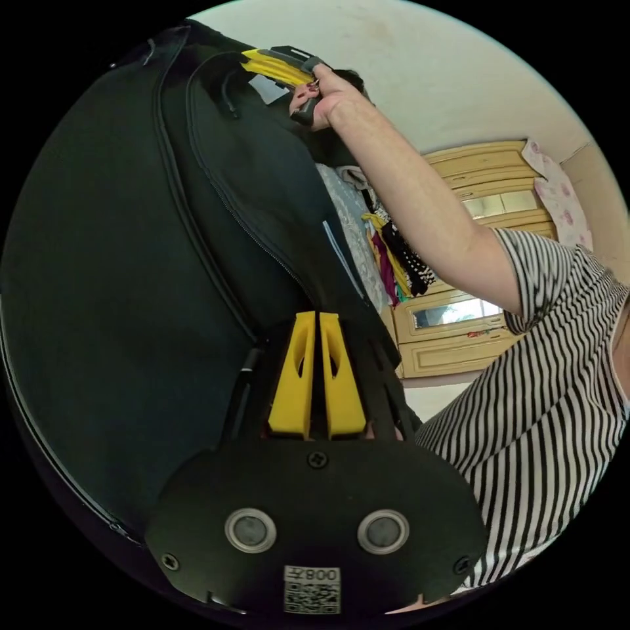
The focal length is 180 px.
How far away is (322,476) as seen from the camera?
0.139 feet

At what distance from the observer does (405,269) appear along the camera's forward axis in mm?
709

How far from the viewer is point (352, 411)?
0.220 feet

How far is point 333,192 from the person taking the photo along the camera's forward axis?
1.753 ft

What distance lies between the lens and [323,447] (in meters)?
0.050

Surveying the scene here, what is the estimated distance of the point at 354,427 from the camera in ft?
0.203

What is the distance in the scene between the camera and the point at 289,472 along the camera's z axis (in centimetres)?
4.3

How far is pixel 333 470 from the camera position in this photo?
44 millimetres

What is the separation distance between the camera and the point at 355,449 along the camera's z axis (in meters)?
0.049
